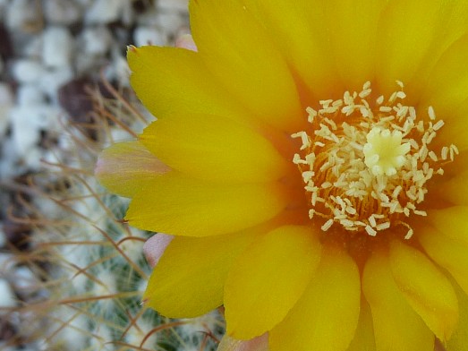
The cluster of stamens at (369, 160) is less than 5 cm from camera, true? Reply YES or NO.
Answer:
NO
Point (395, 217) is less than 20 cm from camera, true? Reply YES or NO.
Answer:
YES
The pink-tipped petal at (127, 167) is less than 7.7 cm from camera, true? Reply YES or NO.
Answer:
NO
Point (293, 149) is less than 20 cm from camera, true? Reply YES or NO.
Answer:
YES
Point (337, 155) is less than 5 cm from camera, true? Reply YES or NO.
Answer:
NO
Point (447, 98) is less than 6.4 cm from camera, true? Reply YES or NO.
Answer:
NO
